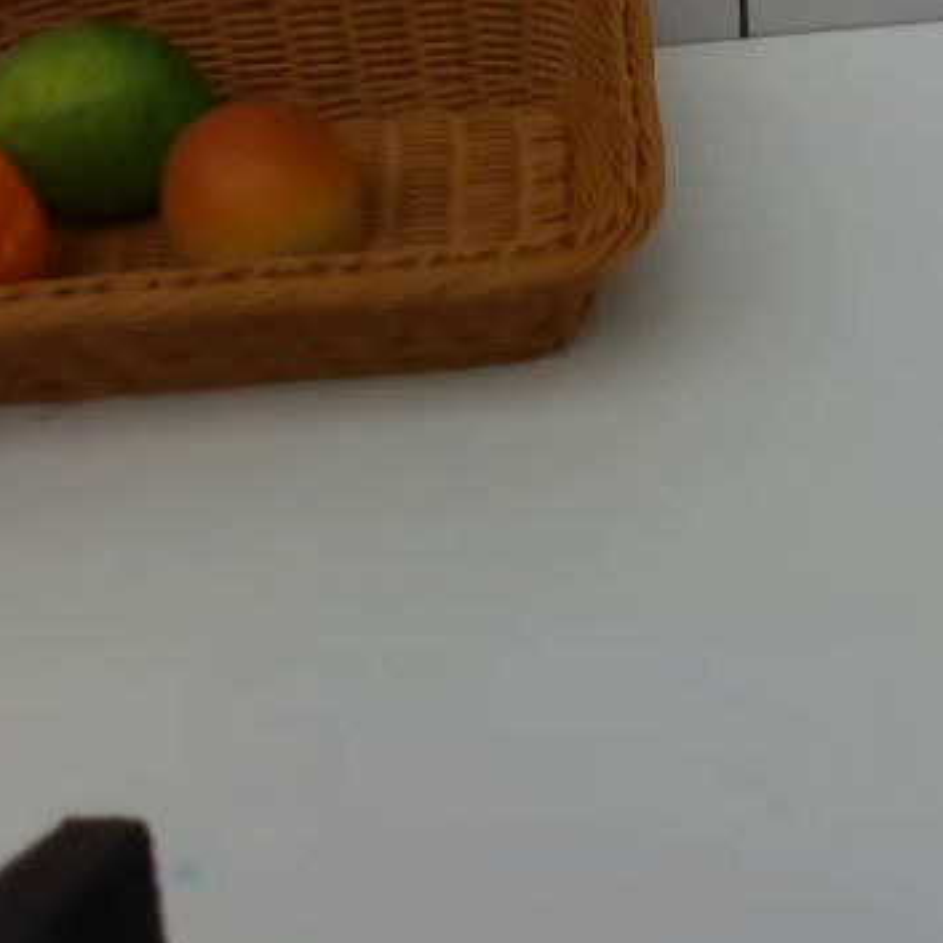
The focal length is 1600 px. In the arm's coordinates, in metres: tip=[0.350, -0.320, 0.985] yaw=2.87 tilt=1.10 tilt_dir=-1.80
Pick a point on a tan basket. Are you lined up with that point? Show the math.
Tan basket: pixel (263, 316)
Where the gripper would land, going straight down: below the picture
Gap right in the picture ~ -0.134 m
Gap up in the picture ~ 0.288 m
Picture right, in the arm's axes = (cos(yaw), sin(yaw)) = (cos(2.87), sin(2.87)) = (-0.963, 0.268)
Picture up, in the arm's axes = (-sin(yaw), cos(yaw)) = (-0.268, -0.963)
Move = gap right * picture right + gap up * picture up = -0.134 * (-0.963, 0.268) + 0.288 * (-0.268, -0.963) = (0.052, -0.313) m
Goal = tip + move = (0.350, -0.320) + (0.052, -0.313) = (0.402, -0.633) m
Distance to move = sqrt(0.052**2 + (-0.313)**2) = 0.317 m
Lined up (within 0.02 m)? 0.317 >= 0.02, so no
